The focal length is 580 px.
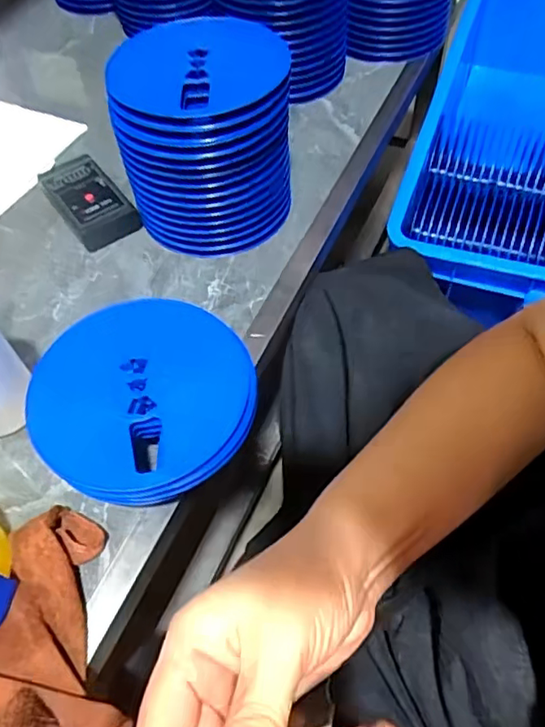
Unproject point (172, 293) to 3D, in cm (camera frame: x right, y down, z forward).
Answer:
(-10.6, -7.3, 60.6)

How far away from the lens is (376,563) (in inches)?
10.50

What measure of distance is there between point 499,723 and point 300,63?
2.806 ft

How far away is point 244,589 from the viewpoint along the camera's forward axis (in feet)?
0.771

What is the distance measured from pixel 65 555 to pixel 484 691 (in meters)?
0.303

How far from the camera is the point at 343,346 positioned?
22.86 inches

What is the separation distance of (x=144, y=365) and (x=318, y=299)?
218 millimetres

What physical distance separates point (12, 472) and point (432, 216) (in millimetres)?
615

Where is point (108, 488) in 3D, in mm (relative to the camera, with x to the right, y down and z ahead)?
(-118, 90, 416)

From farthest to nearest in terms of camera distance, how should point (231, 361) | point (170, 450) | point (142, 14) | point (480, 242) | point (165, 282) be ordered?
1. point (142, 14)
2. point (480, 242)
3. point (165, 282)
4. point (231, 361)
5. point (170, 450)

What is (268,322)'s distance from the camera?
0.580 metres

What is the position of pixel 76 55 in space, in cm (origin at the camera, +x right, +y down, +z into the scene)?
(-35.2, -55.2, 103.1)

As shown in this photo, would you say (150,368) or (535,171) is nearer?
(150,368)

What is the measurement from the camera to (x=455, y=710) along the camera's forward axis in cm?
38.2

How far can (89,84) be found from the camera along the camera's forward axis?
42.38 inches

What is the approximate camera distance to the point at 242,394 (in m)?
0.460

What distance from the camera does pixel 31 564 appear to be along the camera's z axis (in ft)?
1.415

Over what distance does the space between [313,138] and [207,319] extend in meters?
0.366

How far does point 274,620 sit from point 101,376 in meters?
0.289

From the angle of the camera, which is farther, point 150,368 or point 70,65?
point 70,65

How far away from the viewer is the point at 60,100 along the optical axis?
3.734 ft

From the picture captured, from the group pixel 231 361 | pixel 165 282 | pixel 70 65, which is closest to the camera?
pixel 231 361

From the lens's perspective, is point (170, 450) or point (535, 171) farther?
point (535, 171)
